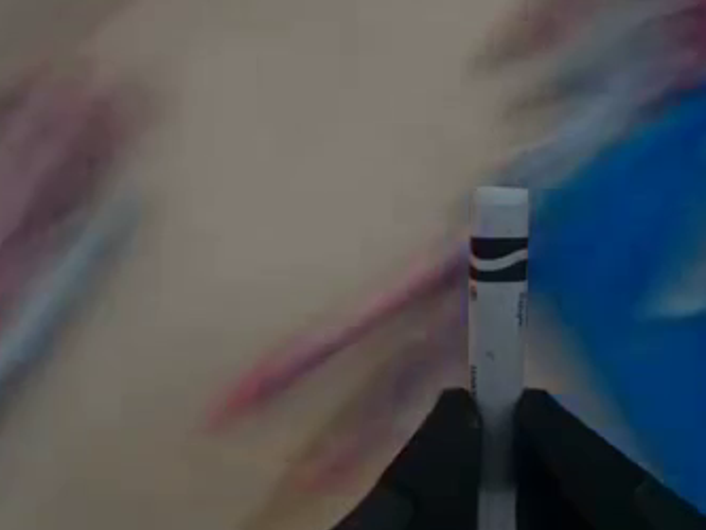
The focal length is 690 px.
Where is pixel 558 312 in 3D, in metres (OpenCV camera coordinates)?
(0.062, 0.014, 0.201)

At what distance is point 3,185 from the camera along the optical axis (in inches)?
6.93

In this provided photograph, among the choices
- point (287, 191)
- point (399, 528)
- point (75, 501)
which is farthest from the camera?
point (287, 191)

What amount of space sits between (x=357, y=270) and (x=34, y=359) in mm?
84

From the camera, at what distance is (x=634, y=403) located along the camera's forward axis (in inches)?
7.85

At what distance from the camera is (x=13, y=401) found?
0.568 feet

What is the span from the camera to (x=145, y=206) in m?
0.19

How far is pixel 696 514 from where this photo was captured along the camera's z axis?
0.06 m

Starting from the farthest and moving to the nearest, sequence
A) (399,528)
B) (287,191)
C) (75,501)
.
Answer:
1. (287,191)
2. (75,501)
3. (399,528)

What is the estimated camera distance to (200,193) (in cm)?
19.0

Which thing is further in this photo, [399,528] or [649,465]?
[649,465]

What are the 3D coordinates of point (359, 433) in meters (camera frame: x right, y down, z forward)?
(0.002, 0.045, 0.184)

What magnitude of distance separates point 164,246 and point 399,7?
100mm

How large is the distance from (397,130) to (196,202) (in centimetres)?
6.1

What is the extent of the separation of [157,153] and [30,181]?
0.03m

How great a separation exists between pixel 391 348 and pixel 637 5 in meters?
0.14

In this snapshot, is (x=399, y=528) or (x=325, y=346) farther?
(x=325, y=346)

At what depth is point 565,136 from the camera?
21.2cm

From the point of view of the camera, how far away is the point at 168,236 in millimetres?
187

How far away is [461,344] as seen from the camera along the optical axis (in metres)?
0.20

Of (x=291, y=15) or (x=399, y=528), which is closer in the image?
(x=399, y=528)

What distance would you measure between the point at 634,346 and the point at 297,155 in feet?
0.38

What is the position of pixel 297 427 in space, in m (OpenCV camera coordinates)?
(-0.014, 0.043, 0.183)
